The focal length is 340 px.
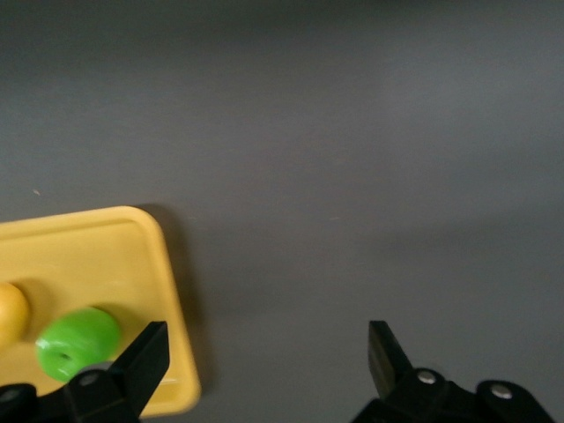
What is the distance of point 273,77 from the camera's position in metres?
0.362

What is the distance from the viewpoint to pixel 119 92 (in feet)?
1.201

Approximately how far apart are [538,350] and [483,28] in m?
0.396

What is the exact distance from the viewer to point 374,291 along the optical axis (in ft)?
1.362

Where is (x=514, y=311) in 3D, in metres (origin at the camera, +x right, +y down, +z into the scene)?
(0.287, 0.123, 0.422)

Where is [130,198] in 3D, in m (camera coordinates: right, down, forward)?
(-0.176, -0.016, 0.391)

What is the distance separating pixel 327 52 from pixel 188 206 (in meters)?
0.228

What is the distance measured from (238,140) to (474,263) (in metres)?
0.314

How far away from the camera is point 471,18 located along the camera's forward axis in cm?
35.0

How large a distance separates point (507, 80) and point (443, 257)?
206 mm

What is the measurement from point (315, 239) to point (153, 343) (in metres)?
0.281

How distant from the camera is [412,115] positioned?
0.371 m

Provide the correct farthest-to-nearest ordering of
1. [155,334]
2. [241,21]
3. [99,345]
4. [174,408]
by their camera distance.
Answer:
1. [174,408]
2. [99,345]
3. [241,21]
4. [155,334]

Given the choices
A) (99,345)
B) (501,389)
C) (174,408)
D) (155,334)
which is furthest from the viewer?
(174,408)

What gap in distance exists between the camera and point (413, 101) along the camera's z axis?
0.367 metres

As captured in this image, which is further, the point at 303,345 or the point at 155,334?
the point at 303,345

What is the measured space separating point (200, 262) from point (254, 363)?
0.498 feet

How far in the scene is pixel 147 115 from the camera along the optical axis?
37.1cm

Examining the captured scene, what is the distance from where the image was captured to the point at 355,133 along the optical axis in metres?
0.375

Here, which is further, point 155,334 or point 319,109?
point 319,109

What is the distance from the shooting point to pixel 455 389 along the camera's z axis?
0.344 ft

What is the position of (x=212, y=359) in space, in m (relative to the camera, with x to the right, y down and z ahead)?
(-0.092, 0.188, 0.437)

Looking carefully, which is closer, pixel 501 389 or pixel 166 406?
pixel 501 389
